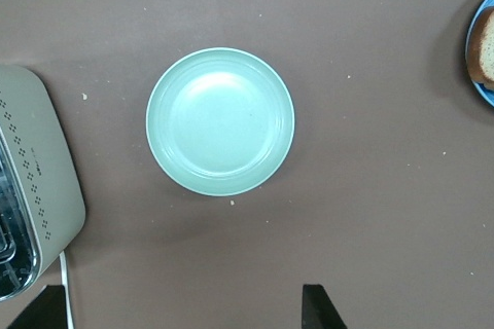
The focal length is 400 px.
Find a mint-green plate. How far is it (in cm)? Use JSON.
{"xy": [220, 114], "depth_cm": 54.9}
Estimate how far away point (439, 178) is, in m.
0.575
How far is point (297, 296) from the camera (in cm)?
59.4
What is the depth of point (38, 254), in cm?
39.8
